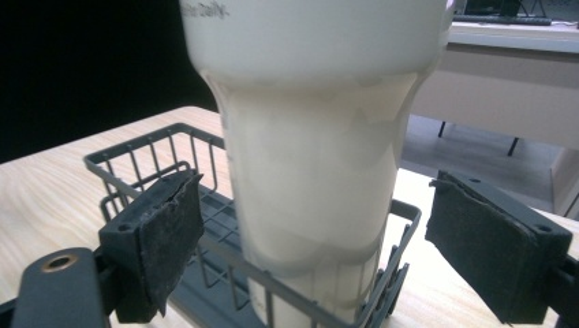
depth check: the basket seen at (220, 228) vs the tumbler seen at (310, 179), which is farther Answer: The basket.
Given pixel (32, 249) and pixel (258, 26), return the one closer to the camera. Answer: Pixel (258, 26).
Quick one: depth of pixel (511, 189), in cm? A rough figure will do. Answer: Around 152 cm.
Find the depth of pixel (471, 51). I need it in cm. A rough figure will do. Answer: Around 124 cm.
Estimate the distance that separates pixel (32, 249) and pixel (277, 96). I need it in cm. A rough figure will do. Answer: Around 33 cm.
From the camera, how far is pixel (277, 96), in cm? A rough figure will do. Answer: Around 9 cm.
